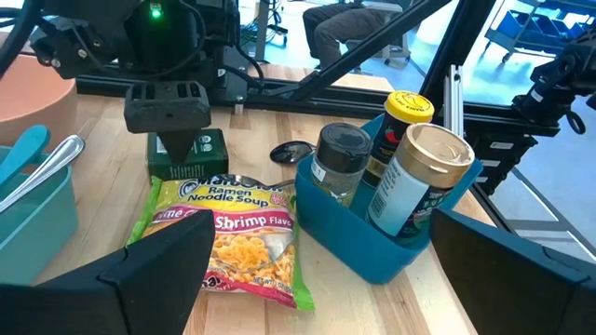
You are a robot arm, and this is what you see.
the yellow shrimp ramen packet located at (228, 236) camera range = 9.2 inches.
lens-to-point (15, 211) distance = 9.4 inches.
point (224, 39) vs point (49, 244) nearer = Point (49, 244).
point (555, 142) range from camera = 95.0 inches.
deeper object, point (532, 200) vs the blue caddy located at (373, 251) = Point (532, 200).
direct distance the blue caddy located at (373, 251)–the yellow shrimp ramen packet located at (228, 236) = 4.5 inches.
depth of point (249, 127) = 16.8 inches.
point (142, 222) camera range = 10.3 inches.
